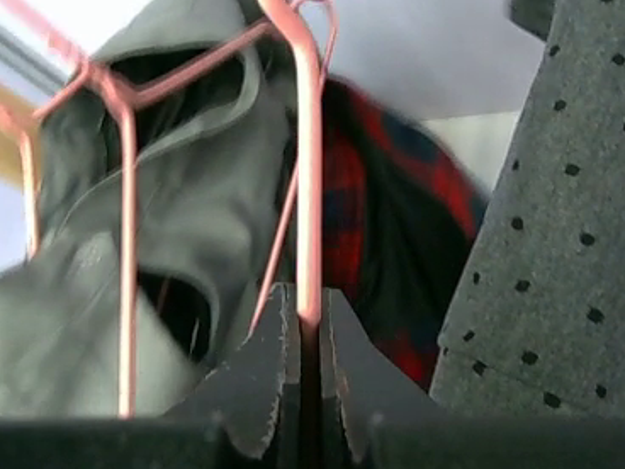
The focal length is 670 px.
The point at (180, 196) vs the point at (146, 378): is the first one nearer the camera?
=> no
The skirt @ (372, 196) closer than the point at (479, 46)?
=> yes
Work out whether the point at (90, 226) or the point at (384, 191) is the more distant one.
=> the point at (384, 191)
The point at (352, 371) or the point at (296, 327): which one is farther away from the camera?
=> the point at (296, 327)
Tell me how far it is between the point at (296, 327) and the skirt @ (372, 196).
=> 36.2 centimeters
